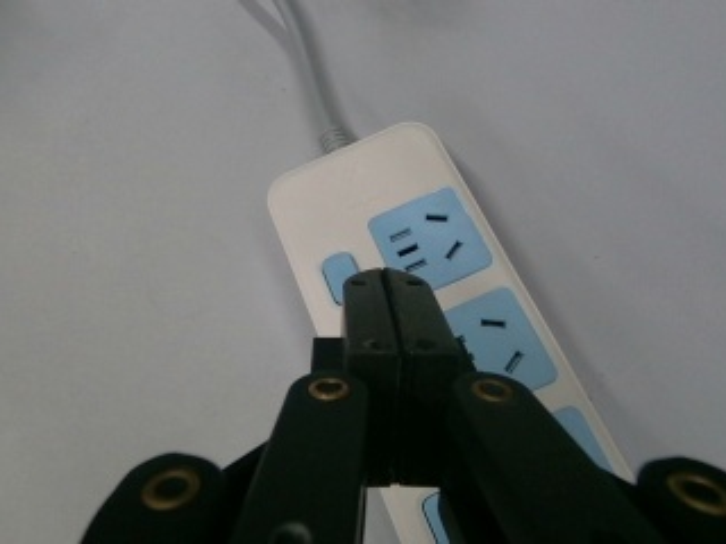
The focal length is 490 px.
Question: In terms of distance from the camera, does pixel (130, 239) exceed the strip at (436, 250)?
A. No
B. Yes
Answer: B

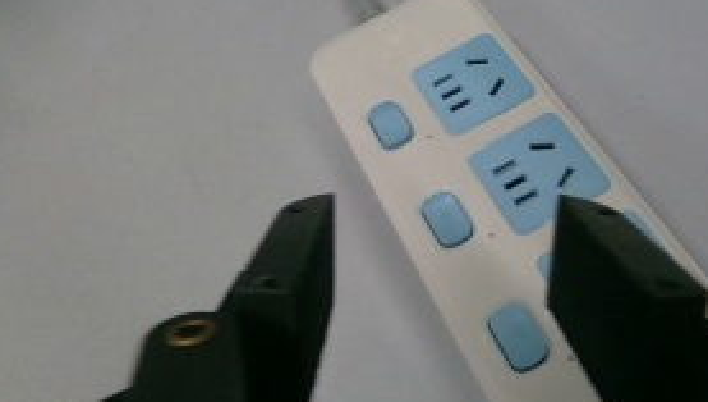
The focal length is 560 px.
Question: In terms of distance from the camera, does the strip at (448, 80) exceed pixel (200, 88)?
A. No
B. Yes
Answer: A

